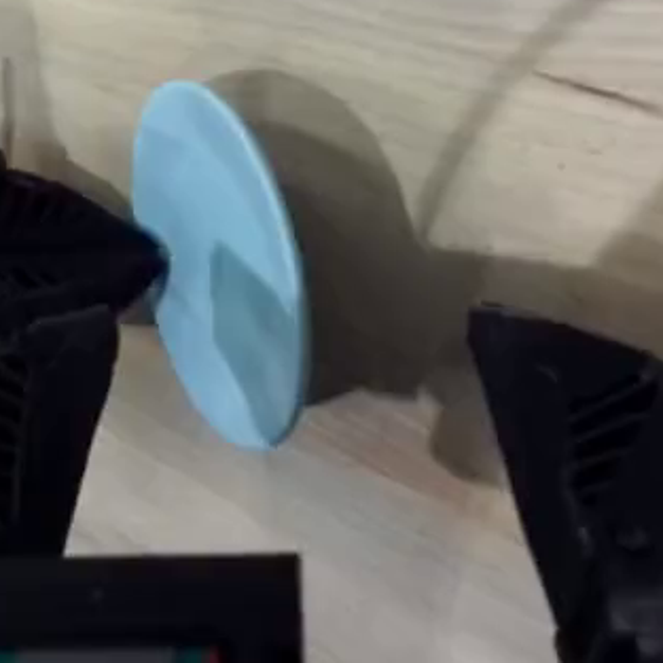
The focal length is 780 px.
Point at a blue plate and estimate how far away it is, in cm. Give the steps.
Location: (208, 206)
Opposite edges: (186, 84), (260, 447)
Size in pixels = sqrt((260 - 186)^2 + (447 - 84)^2) = 370 px
True size ≈ 11.0 cm
Depth = focal length * true size / size in pixels = 780 * 11.0 / 370 = 23.2 cm
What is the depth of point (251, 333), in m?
0.226
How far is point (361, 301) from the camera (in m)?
0.249
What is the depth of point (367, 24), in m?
0.227
